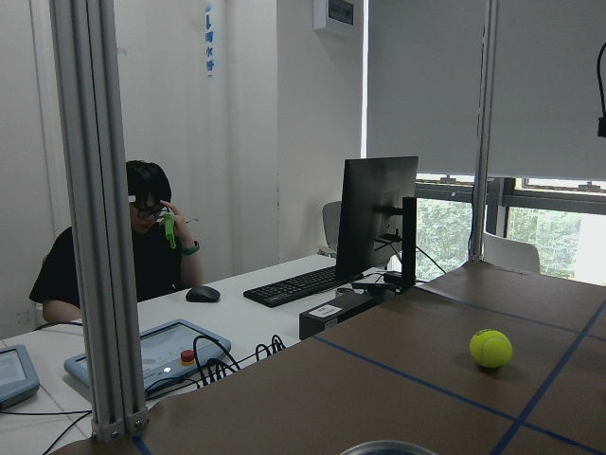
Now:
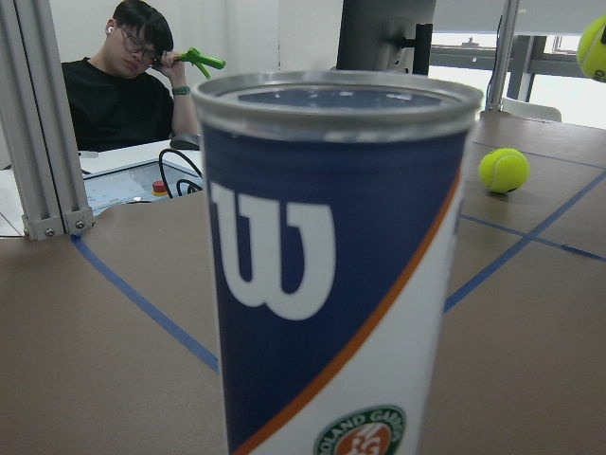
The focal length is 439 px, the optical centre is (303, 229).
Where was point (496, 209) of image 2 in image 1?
[488, 389]
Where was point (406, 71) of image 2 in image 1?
[397, 231]
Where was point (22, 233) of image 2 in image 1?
[89, 434]
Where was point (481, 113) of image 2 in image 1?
[465, 264]
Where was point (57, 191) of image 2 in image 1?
[123, 397]
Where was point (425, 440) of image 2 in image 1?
out of view
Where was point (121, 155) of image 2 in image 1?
[143, 312]
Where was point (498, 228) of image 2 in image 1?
[492, 412]
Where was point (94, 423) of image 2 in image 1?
out of view
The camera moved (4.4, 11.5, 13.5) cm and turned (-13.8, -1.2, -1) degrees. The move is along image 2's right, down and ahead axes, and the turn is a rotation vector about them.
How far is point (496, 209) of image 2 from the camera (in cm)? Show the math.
Same point in image 1: (488, 389)
Lens distortion: small
Without the rotation = (488, 389) rotated by (13.8, 1.2, 1) degrees = (486, 281)
Parallax in y = 281 - 209 = 72 px
Pixels from centre = 281 - 229 = 52 px
Depth = (focal length * move down - pixels from centre * move ahead) / parallax = (439 * 11.5 - 52 * 13.5) / 72 = (5048.5 - 702) / 72 = 4346.5 / 72 = 60.4 cm
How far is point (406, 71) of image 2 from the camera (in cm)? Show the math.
Same point in image 1: (397, 231)
Lens distortion: small
Without the rotation = (397, 231) rotated by (13.8, 1.2, 1) degrees = (410, 125)
Parallax in y = 125 - 71 = 54 px
Pixels from centre = 125 - 229 = -104 px
Depth = (focal length * move down - pixels from centre * move ahead) / parallax = (439 * 11.5 - (-104) * 13.5) / 54 = (5048.5 - (-1404)) / 54 = 6452.5 / 54 = 119.5 cm
